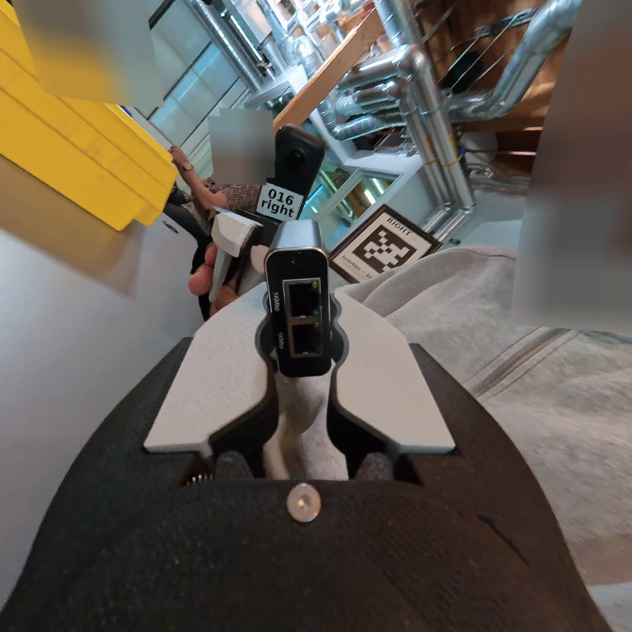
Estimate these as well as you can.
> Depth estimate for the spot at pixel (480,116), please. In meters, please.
2.300 m
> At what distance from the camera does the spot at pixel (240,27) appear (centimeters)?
407.8 cm
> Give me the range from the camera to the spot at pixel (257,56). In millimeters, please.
4459 mm
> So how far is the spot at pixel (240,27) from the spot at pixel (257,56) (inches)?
16.8 in
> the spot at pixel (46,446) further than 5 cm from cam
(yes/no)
yes
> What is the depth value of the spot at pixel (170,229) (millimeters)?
516 mm
